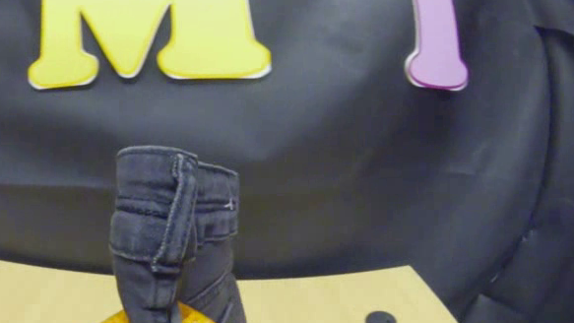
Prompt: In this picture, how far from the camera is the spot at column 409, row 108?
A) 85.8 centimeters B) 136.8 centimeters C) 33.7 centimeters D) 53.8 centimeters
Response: D) 53.8 centimeters

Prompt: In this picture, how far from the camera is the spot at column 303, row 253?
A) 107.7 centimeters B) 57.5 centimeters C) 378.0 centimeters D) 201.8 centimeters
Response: B) 57.5 centimeters

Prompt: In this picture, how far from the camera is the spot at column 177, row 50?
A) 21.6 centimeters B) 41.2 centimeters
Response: B) 41.2 centimeters

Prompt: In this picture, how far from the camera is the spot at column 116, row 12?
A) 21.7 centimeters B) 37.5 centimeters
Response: B) 37.5 centimeters

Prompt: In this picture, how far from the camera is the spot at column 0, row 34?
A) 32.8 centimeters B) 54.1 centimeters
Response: A) 32.8 centimeters

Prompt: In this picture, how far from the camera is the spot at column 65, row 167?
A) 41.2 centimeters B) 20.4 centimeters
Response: A) 41.2 centimeters

